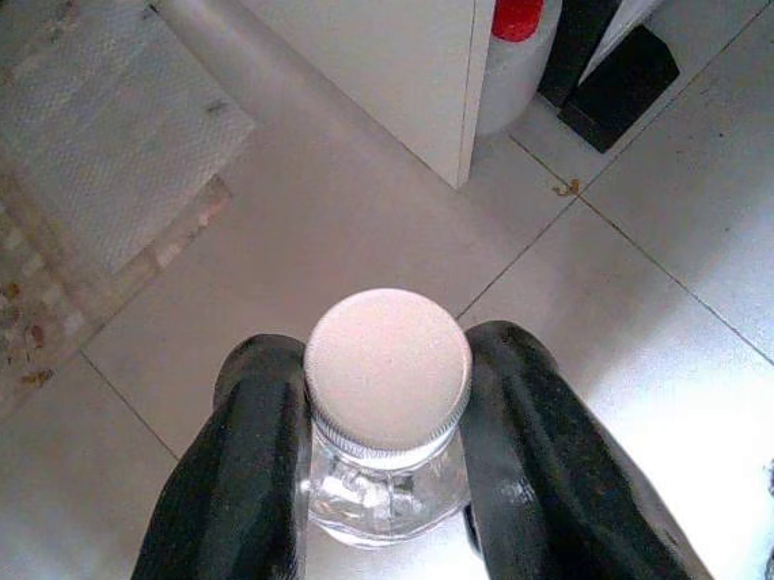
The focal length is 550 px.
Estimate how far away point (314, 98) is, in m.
0.707
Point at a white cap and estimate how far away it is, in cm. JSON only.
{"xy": [389, 356], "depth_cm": 8.7}
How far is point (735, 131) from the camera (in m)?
0.618
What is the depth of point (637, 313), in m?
0.631
